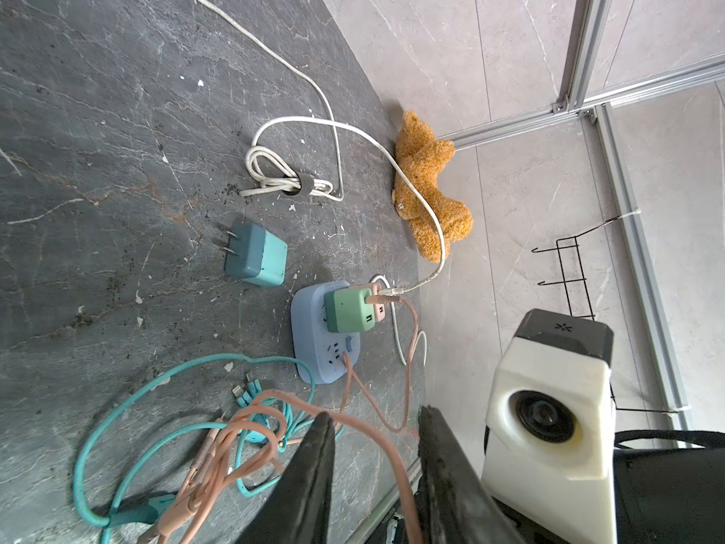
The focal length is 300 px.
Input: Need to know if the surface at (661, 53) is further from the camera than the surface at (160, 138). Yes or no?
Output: yes
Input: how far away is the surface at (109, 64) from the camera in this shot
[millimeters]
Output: 196 mm
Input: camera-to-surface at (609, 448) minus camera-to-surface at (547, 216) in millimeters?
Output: -628 mm
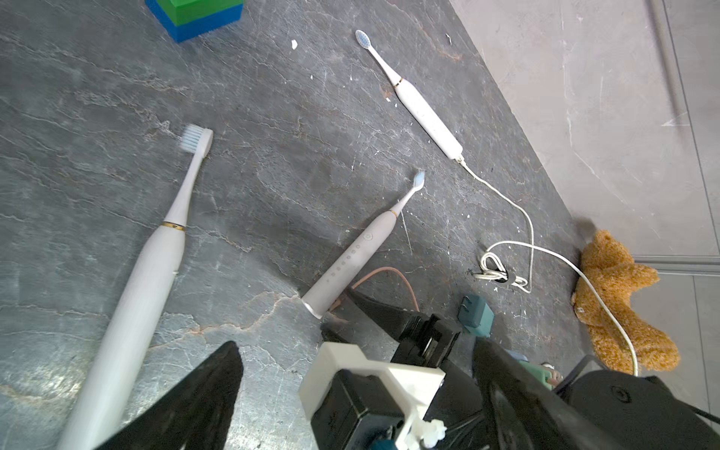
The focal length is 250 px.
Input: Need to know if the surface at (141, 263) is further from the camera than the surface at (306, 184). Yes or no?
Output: no
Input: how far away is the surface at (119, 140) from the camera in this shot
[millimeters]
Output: 178 mm
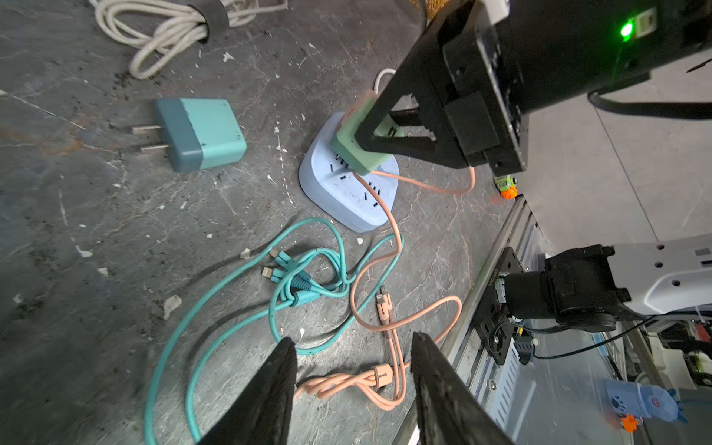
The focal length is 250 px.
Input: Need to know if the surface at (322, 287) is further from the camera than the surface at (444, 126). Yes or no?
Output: yes
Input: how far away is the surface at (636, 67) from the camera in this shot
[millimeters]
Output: 94 mm
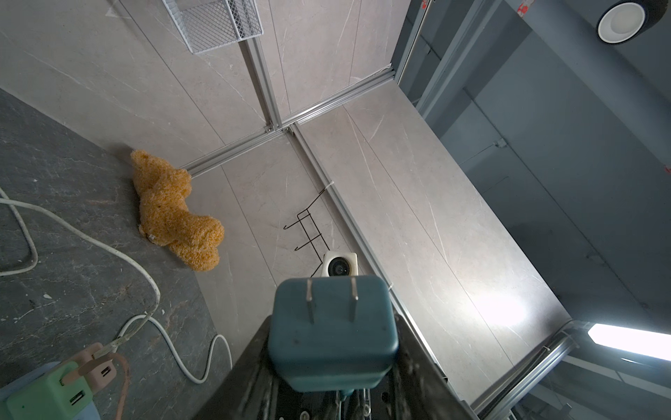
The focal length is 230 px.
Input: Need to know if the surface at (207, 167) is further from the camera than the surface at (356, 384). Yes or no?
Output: yes
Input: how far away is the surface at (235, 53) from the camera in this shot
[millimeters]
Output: 563 mm
